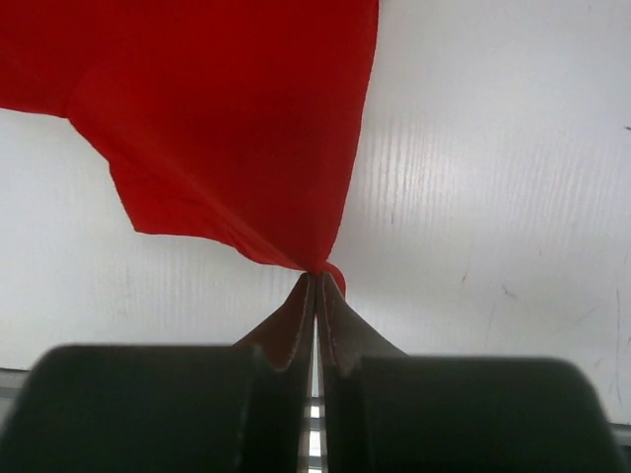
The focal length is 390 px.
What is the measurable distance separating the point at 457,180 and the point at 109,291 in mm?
225

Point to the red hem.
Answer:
[320, 264]

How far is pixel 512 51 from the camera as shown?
0.20 metres

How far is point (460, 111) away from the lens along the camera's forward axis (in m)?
0.21

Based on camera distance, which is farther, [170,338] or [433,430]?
[170,338]

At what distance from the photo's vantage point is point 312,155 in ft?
0.66

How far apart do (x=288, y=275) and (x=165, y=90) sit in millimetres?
123

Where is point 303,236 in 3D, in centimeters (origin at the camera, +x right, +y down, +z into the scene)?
(-0.7, -0.3, 20.9)

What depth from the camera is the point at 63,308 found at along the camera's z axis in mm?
248

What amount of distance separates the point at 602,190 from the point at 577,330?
0.09 meters

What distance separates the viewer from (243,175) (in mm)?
204

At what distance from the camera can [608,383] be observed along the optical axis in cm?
23.8

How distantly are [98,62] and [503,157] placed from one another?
22.4 centimetres

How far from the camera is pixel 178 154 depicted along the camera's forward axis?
20.1 centimetres

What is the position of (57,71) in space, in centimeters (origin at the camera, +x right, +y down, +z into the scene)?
(-13.6, -8.9, 19.9)

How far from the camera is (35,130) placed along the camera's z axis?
8.91 inches

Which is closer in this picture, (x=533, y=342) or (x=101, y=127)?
(x=101, y=127)

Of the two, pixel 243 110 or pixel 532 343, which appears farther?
pixel 532 343
